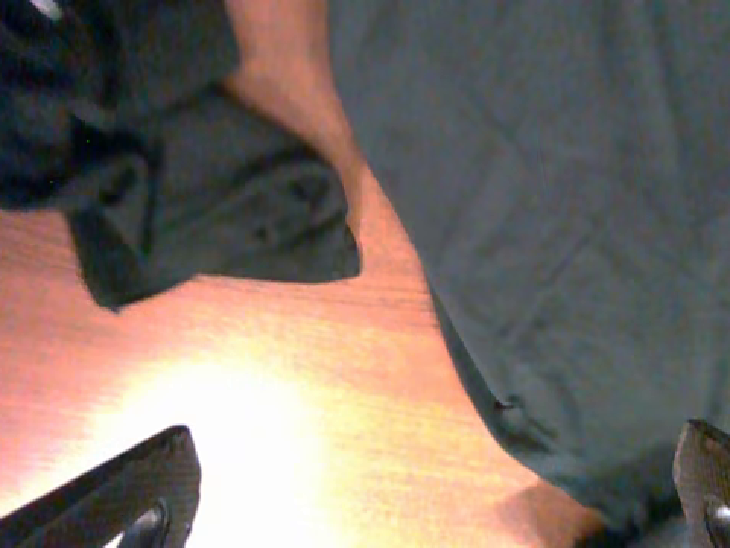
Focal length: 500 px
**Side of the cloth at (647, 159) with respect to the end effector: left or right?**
Confirmed: right.

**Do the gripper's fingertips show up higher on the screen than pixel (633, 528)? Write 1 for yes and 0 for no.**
1.

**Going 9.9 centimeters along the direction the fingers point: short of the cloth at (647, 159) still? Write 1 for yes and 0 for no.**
1

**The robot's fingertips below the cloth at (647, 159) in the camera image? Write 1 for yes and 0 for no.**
1.

